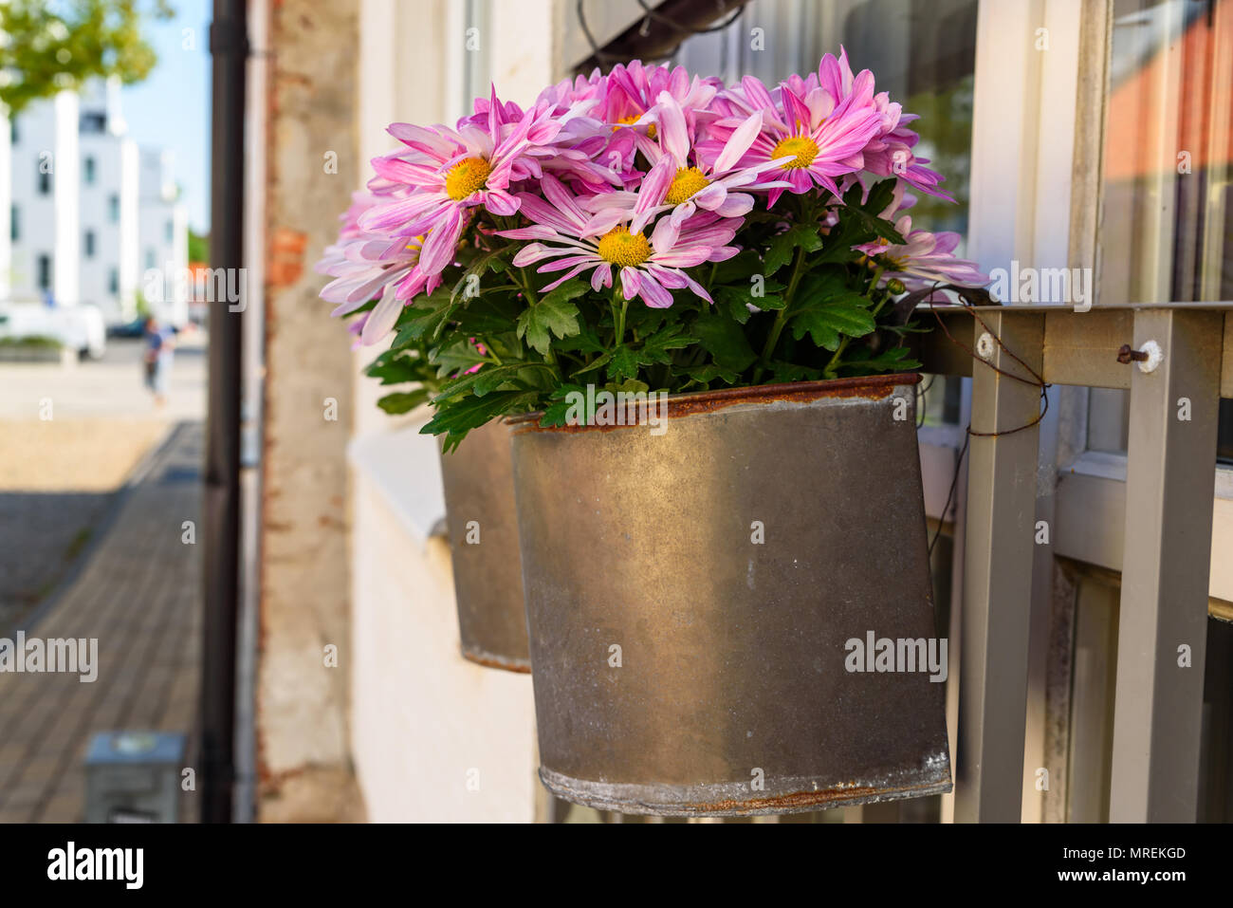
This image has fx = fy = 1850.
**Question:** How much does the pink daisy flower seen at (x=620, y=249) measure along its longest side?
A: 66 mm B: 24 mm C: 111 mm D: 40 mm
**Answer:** C

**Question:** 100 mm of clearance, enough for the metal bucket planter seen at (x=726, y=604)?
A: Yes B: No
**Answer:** B

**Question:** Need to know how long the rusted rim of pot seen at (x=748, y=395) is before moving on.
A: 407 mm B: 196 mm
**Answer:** B

